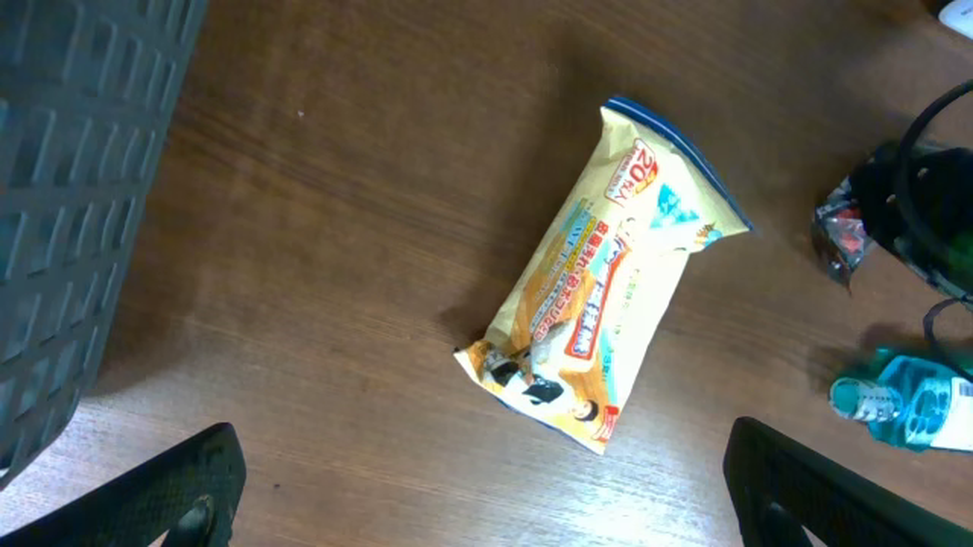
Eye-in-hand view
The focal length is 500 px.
A person faces the camera. To push the blue bottle at (914, 403) toward the packet at (649, 207), which way should they slide it, their left or right?
Answer:
right
A speaker who always confuses left and right asks for 'the left one' of the blue bottle at (914, 403) and the packet at (649, 207) in this picture. Which do they actually want, the packet at (649, 207) or the blue bottle at (914, 403)?
Answer:
the blue bottle
Suppose the wrist-camera picture is spun 180 degrees. Of the blue bottle at (914, 403) or the packet at (649, 207), which ends up closer to the image's bottom?
Answer:
the packet
